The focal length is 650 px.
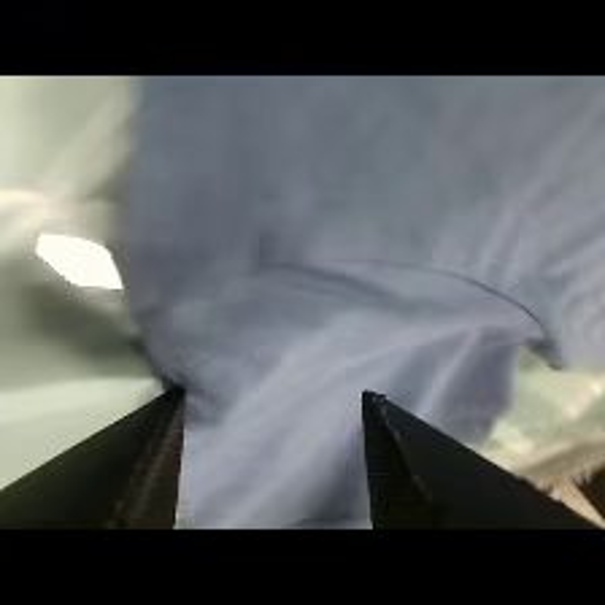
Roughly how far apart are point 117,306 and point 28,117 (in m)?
0.050

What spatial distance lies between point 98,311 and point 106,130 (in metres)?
0.044

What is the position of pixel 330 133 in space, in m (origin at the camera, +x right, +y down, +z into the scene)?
(0.011, -0.041, 0.148)

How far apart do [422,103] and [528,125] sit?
52 mm

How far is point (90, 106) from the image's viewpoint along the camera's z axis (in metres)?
0.111

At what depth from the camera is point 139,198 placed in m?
0.130

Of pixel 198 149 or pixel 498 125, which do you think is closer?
pixel 198 149

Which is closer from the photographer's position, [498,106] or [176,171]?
[176,171]

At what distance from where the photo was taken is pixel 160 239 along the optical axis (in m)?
0.140

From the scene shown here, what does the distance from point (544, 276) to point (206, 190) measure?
7.34 inches

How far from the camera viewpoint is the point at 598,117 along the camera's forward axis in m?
0.215

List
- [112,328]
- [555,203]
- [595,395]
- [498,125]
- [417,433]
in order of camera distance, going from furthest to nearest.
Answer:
1. [595,395]
2. [555,203]
3. [498,125]
4. [112,328]
5. [417,433]

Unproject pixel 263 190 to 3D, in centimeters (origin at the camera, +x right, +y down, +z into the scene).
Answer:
(-0.4, -2.8, 14.8)

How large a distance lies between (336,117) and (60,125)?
62 millimetres

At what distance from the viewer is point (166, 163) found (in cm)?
12.8

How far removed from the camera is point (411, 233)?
0.638ft

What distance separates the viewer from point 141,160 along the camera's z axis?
0.124 meters

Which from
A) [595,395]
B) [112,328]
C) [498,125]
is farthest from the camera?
[595,395]

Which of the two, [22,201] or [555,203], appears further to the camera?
[555,203]

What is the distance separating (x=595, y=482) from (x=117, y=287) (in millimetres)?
655

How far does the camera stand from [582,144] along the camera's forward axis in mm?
220

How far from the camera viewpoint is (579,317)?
33.4cm

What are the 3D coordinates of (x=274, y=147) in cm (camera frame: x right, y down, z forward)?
(-0.2, -3.6, 14.1)
